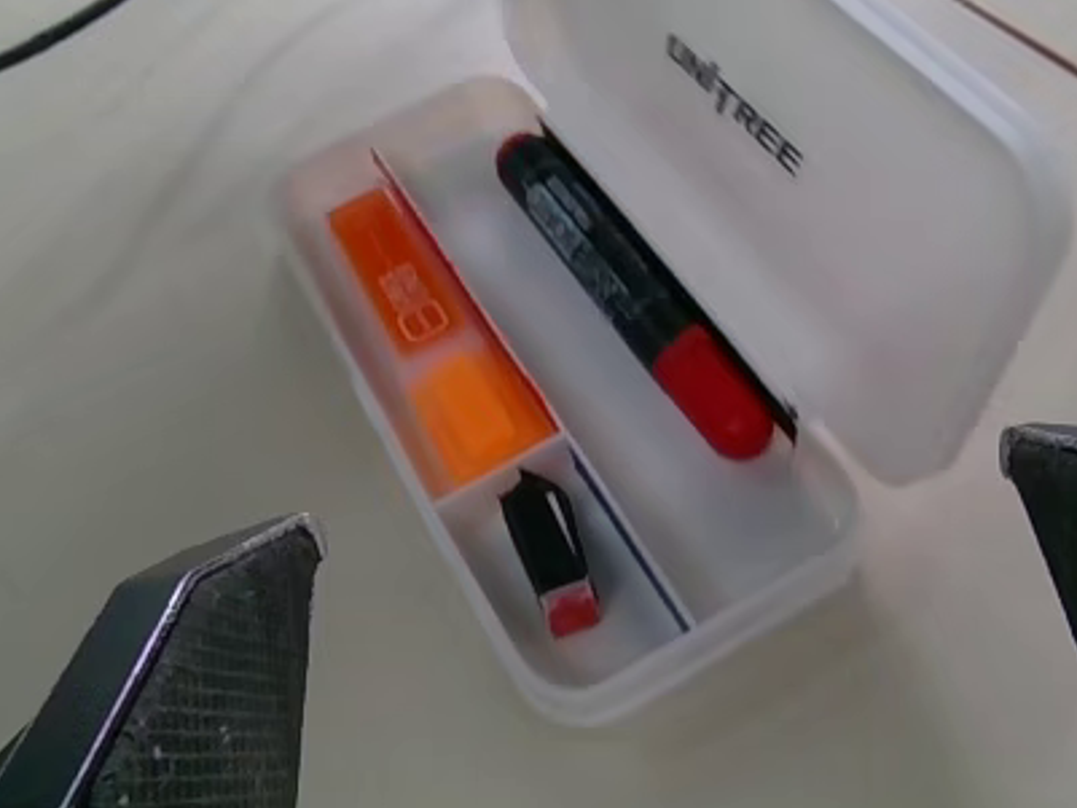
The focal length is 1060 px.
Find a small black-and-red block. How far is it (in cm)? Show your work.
Location: (551, 557)
Endpoints: (521, 470), (585, 629)
Apparent span = sqrt((585 - 521)^2 + (629 - 470)^2) = 171 px
Physical span ≈ 4.0 cm
Depth = focal length * physical span / apparent span = 1060 * 4.0 / 171 = 24.8 cm
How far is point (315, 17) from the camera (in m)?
0.374
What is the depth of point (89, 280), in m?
0.320
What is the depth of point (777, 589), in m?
0.237
